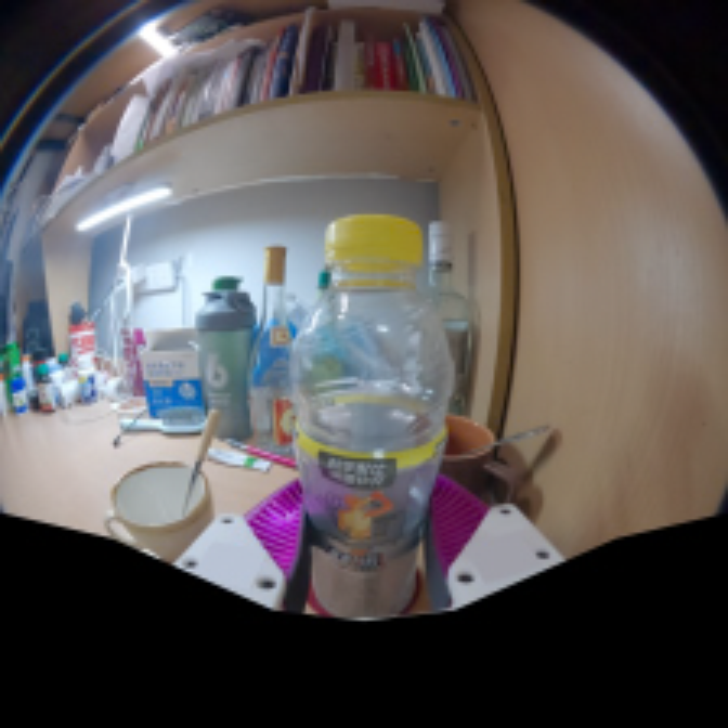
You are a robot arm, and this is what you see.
Input: Which has the larger depth value, the spot at pixel 320,505 or the brown bowl at 476,440?
Output: the brown bowl at 476,440
Input: Can you see the white cup? Write 1 for yes and 0 for no.
Output: 1
Input: Point to a blue-and-white box.
Output: 173,381
Input: Please compare the spot at pixel 219,443 and the spot at pixel 362,466 and say which is nearer to the camera.
Output: the spot at pixel 362,466
